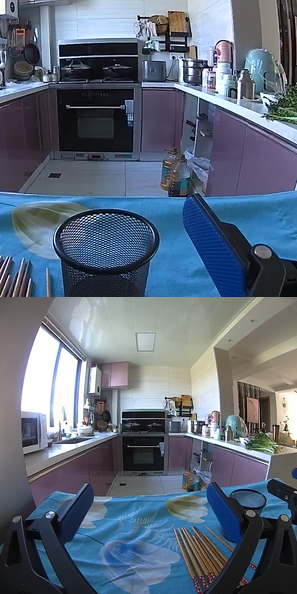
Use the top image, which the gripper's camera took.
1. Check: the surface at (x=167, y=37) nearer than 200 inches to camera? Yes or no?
Yes.
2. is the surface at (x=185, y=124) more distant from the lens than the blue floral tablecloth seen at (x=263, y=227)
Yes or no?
Yes.
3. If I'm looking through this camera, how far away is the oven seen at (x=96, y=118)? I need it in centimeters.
244.5 centimeters.
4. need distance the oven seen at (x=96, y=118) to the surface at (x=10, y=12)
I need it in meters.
1.461 meters.
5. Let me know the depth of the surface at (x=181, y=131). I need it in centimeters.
248.6 centimeters.
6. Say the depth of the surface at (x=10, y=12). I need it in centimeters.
208.2 centimeters.
